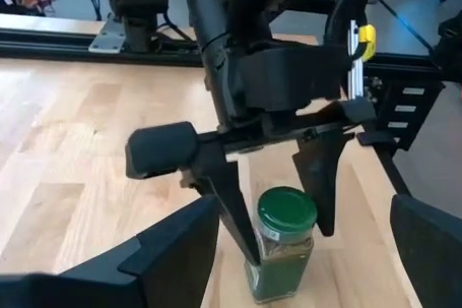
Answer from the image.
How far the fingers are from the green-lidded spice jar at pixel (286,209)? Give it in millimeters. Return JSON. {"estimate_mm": 132}
